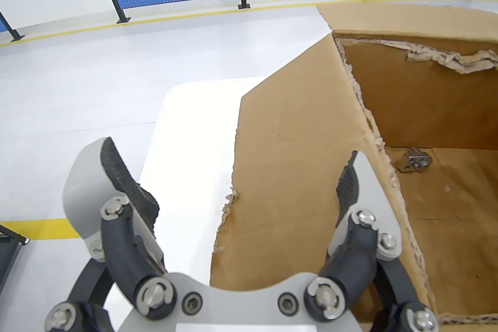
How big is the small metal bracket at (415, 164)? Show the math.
Actual size ≈ 3.3 cm
Edge pixels: (404, 153), (422, 171)
Size in pixels = √((422 - 404)² + (171 - 153)²) = 25 px
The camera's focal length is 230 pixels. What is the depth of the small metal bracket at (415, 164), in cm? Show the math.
Depth = focal length · actual size / size in pixels = 230 · 3.3 / 25 = 30.4 cm
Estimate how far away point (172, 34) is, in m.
2.274
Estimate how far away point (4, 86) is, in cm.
187.7
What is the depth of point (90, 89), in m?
1.735
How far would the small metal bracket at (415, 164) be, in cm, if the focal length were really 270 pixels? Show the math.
Depth = focal length · actual size / size in pixels = 270 · 3.3 / 25 = 35.6 cm
